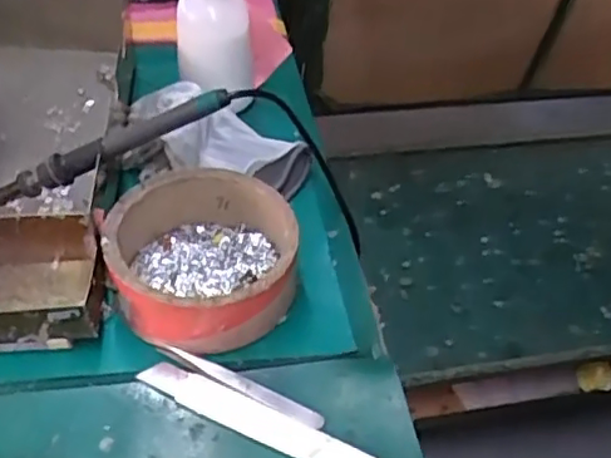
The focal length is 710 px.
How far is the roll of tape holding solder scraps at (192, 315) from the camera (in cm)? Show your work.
Opposite edges: (103, 259), (298, 259)
True size ~ 13.0 cm
Size in pixels = 298 - 103 = 195 px
Depth = focal length * true size / size in pixels = 710 * 13.0 / 195 = 47.3 cm
